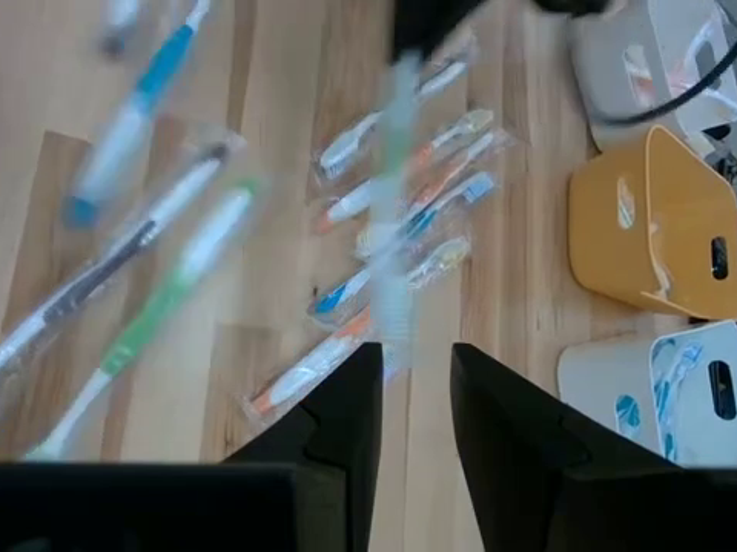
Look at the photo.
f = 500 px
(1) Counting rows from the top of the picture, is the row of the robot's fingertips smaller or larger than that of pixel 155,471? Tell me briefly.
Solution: The row number is smaller for the robot's fingertips.
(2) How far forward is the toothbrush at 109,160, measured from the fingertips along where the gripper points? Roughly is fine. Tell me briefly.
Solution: 14 centimetres ahead.
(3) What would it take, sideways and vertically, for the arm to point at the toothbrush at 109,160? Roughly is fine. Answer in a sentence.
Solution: I'd say 13 centimetres left and 3 centimetres up.
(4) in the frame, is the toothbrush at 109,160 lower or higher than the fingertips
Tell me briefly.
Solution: The toothbrush at 109,160 is higher in the frame.
